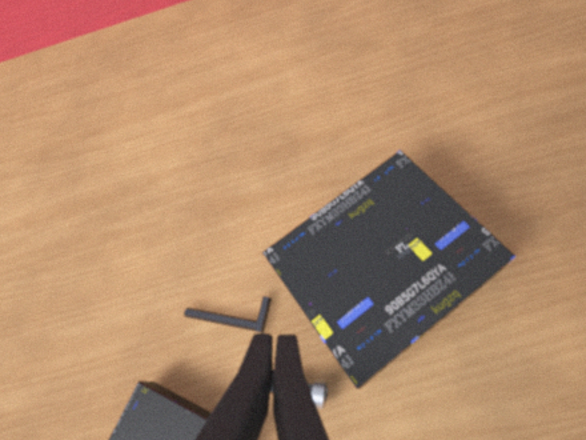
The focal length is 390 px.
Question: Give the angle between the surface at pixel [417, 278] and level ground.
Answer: 0 deg

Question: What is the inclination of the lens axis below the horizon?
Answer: 65 deg

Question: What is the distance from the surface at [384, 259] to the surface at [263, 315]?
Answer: 74 mm

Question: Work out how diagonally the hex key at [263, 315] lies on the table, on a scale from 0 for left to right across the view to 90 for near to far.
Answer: 12 deg

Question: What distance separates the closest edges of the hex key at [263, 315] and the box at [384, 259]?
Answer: 11 mm

